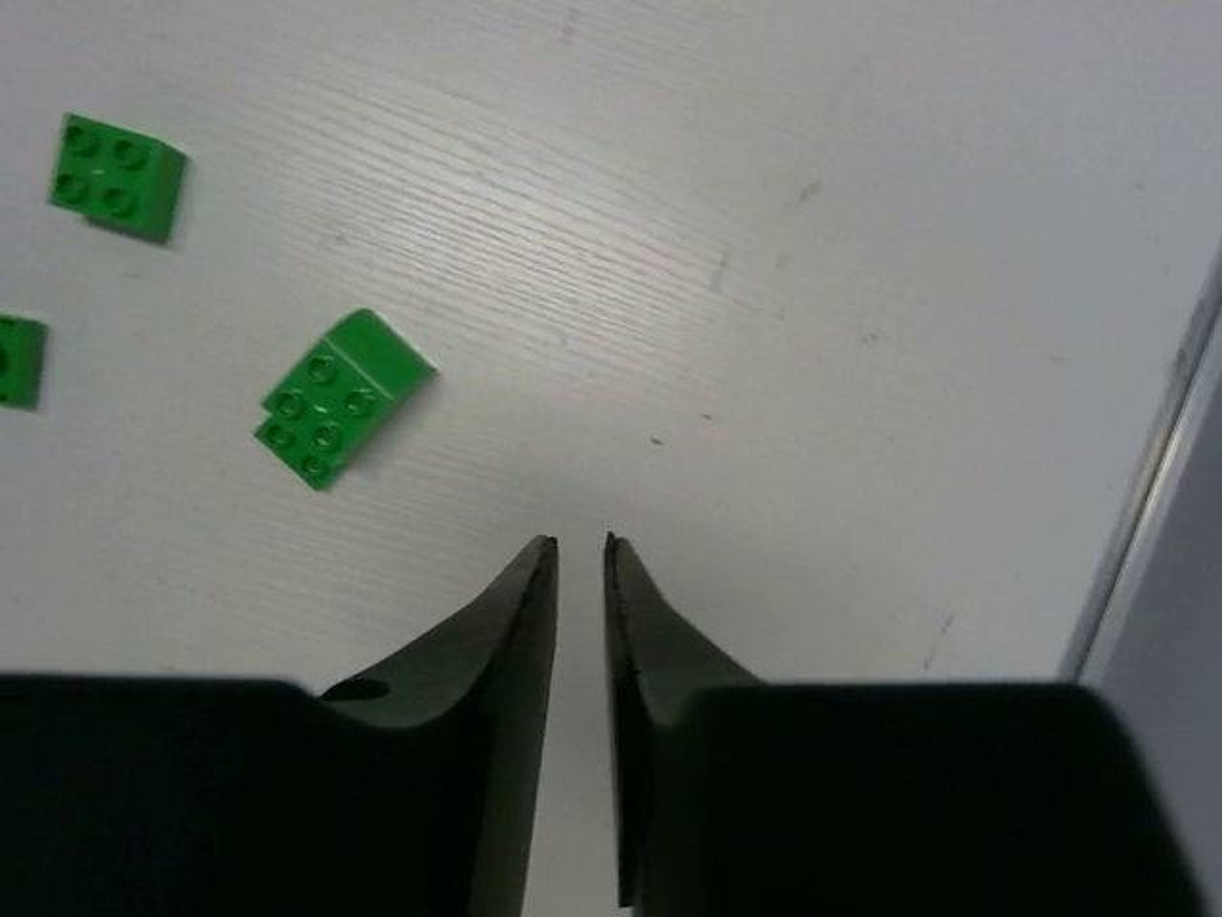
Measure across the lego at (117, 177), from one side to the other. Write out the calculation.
Physical span ≈ 3.2 cm
Edge pixels: (103, 224), (131, 132)
Span in the image = √((131 - 103)² + (224 - 132)²) = 96 px
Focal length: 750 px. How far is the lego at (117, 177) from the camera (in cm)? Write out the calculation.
Depth = focal length · physical span / span in the image = 750 · 3.2 / 96 = 25.0 cm
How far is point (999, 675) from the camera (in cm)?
30.8
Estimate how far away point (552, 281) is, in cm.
27.9
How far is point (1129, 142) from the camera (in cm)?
28.5
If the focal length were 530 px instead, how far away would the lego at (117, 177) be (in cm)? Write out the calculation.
Depth = focal length · physical span / span in the image = 530 · 3.2 / 96 = 17.7 cm
